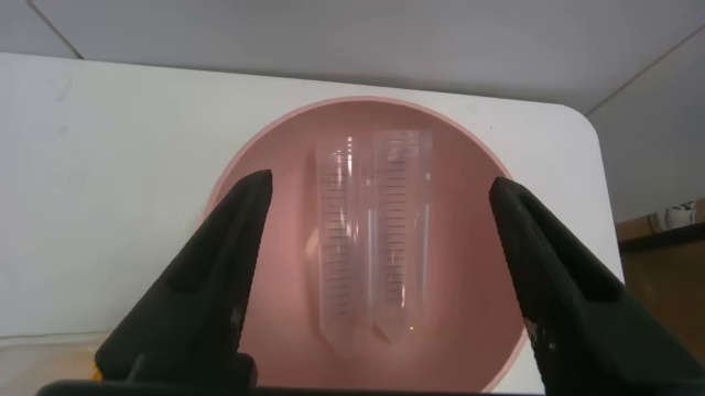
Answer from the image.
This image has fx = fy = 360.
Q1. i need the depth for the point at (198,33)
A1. Approx. 22.5 cm

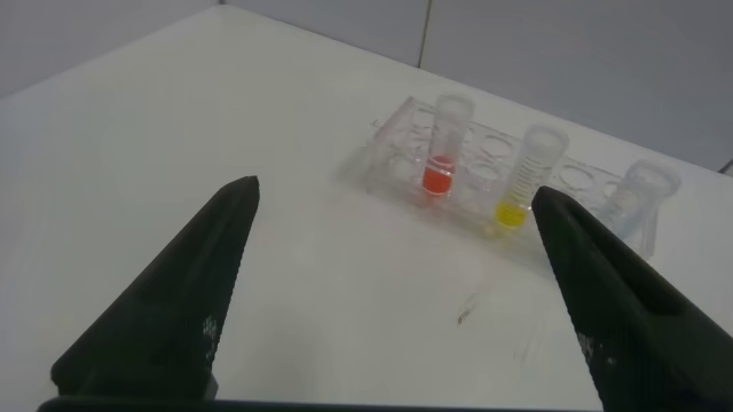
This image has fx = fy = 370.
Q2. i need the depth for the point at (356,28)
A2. Approx. 56.4 cm

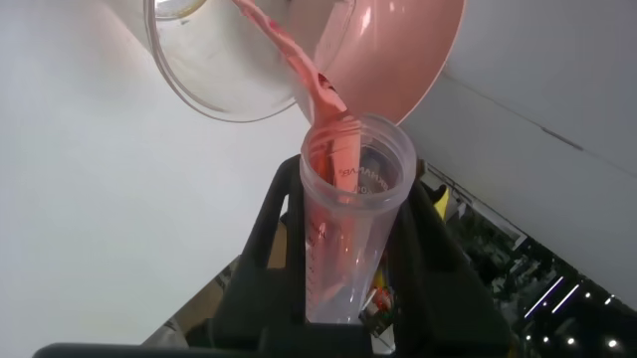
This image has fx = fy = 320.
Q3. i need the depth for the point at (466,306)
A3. Approx. 6.9 cm

